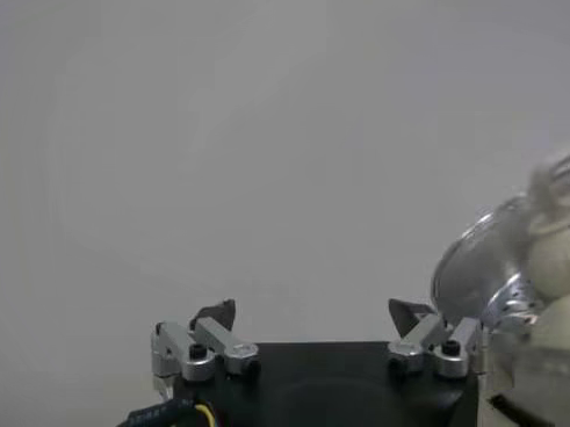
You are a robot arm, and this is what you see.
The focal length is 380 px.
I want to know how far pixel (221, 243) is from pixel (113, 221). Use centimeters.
The distance is about 17.2 cm.
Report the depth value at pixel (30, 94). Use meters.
About 0.588 m.
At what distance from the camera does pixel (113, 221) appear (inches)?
Approximately 23.6 in.
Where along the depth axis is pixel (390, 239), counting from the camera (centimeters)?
That's 59.9 cm.
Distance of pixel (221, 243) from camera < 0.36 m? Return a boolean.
False
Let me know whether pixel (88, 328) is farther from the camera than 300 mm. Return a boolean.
True
